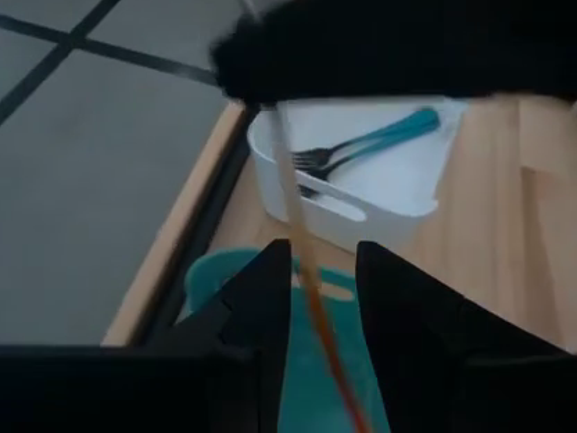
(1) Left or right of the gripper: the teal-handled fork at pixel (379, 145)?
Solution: Right
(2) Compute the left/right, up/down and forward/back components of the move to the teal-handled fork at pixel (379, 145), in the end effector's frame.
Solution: 7.0 cm to the right, 4.9 cm down, 30.9 cm forward
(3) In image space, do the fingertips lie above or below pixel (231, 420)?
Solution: Above
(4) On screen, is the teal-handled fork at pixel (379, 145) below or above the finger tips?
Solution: Above
